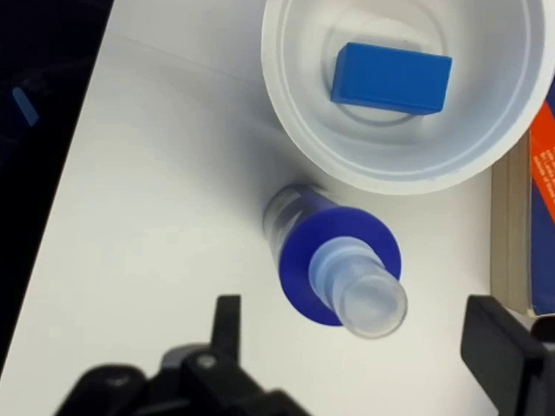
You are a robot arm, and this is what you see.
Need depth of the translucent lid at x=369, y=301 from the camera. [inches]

7.1

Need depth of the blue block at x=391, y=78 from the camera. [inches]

12.0

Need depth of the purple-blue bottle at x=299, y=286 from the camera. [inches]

8.9

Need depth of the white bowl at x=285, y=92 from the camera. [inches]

11.2

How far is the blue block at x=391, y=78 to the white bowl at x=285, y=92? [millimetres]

66

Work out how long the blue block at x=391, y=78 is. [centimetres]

6.4

